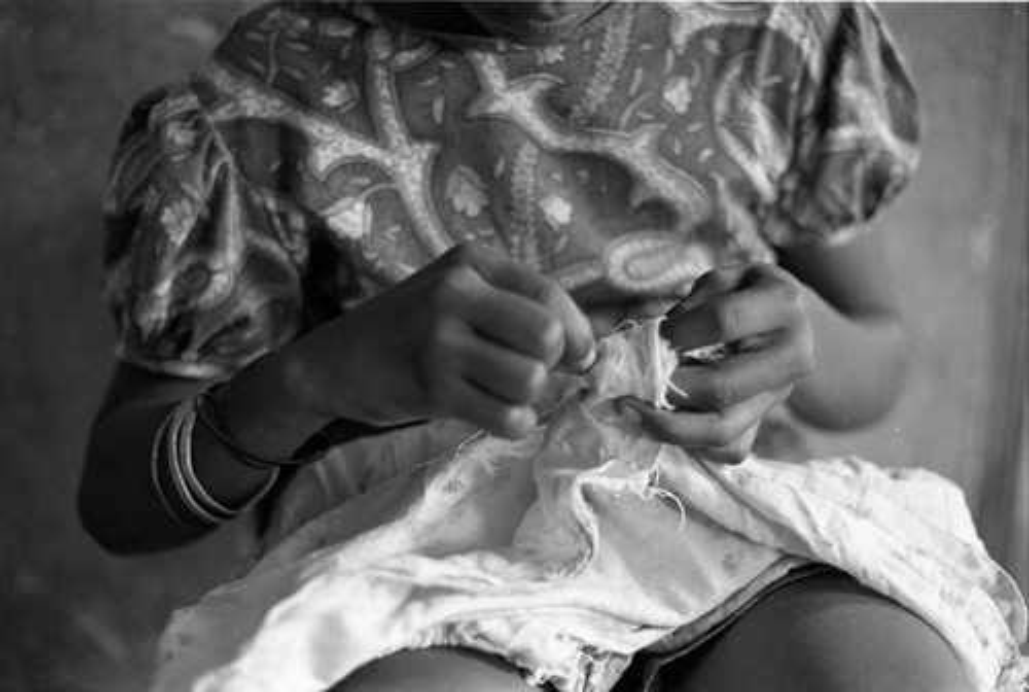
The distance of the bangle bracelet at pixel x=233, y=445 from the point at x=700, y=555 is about 252mm.
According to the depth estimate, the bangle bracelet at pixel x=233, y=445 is 1087mm from the camera.
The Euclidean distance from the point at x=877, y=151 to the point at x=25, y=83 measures 539mm.
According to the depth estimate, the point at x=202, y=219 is 1148mm from the camera.
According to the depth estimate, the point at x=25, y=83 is 1321mm from the camera.
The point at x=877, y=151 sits 1178mm from the camera.
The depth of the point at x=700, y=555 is 1026mm.
